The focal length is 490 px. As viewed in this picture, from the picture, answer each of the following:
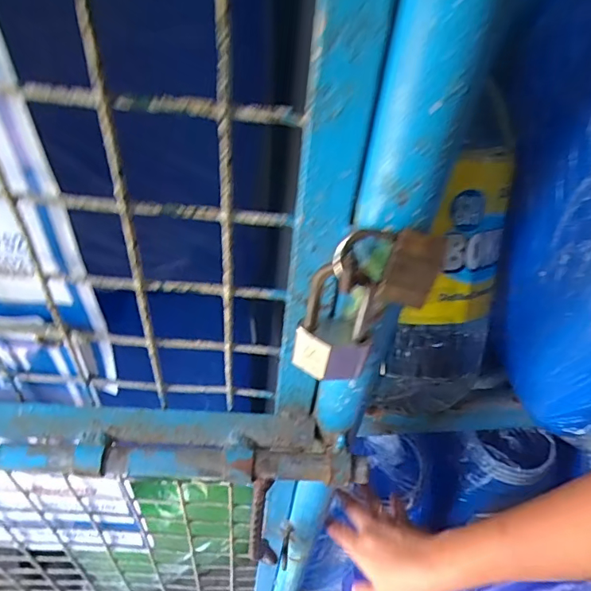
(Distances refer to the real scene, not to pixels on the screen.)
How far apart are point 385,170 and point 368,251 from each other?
0.05 m

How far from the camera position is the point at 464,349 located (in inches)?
25.01

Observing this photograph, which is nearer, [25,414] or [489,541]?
[25,414]

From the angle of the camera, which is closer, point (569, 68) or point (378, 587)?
point (569, 68)

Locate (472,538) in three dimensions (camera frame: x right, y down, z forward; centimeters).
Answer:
(15.6, 21.4, 42.6)

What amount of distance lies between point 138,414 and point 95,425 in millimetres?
32

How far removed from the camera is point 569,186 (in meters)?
0.44

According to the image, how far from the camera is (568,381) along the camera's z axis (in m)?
0.49

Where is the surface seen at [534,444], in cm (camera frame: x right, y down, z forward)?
(33.1, 20.6, 67.4)

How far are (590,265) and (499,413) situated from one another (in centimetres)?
22.4

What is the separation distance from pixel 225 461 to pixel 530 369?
13.54 inches

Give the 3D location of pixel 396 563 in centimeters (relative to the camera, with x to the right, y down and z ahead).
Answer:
(9.6, 25.4, 45.9)

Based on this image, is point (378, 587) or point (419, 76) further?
point (378, 587)

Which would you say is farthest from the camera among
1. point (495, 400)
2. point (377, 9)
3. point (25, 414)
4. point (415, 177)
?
point (495, 400)

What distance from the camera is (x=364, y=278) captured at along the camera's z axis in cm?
23.7

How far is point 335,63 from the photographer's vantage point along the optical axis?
0.19 meters

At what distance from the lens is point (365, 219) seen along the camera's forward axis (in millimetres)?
236

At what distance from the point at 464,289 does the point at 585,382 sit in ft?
0.48

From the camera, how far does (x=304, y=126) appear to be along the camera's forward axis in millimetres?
209

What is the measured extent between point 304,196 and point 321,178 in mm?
14

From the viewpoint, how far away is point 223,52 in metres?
0.19

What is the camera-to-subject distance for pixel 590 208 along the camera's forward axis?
1.363 feet

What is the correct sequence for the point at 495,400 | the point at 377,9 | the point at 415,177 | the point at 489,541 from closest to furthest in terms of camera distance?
the point at 377,9, the point at 415,177, the point at 489,541, the point at 495,400
